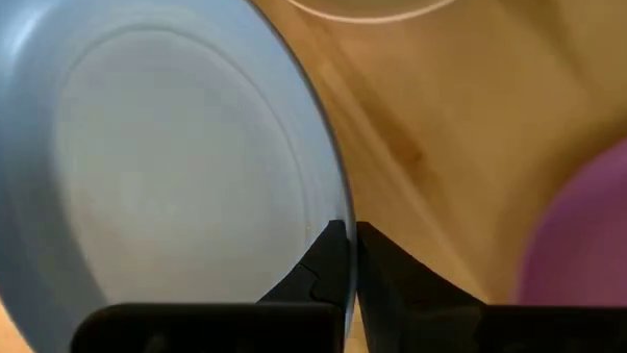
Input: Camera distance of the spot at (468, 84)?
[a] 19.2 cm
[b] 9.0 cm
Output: a
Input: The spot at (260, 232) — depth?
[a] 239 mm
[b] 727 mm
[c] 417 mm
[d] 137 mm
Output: d
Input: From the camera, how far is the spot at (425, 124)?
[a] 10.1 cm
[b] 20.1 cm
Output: b
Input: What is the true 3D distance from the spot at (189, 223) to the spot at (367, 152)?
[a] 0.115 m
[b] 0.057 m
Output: a
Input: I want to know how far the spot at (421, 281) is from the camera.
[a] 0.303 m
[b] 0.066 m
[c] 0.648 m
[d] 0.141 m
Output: b
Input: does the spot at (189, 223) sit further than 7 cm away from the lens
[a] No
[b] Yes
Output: b
